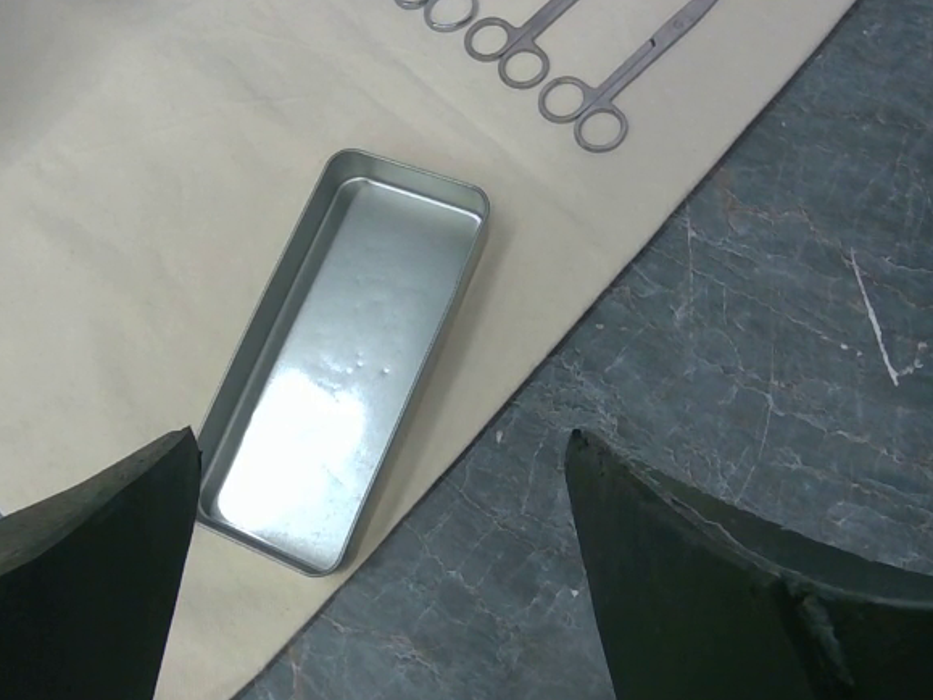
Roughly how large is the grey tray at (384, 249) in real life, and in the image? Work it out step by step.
Physical span ≈ 20.8 cm
Edges: (249, 544), (417, 170)
Apparent span = sqrt((417 - 249)^2 + (544 - 170)^2) = 410 px
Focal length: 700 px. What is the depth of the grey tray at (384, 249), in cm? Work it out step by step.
Distance from the camera = focal length * physical span / apparent span = 700 * 20.8 / 410 = 35.5 cm
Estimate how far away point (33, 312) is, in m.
0.385
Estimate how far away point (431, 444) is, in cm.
34.1
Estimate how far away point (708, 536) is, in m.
0.088
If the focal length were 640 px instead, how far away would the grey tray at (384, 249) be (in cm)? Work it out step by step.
Distance from the camera = focal length * physical span / apparent span = 640 * 20.8 / 410 = 32.5 cm
